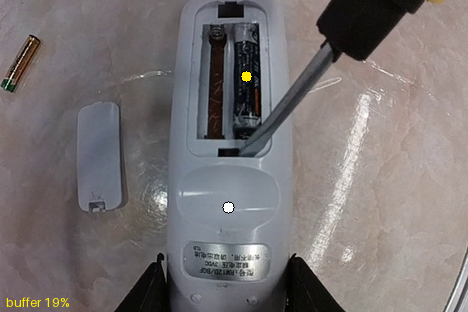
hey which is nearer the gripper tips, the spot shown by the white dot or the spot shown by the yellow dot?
The spot shown by the white dot.
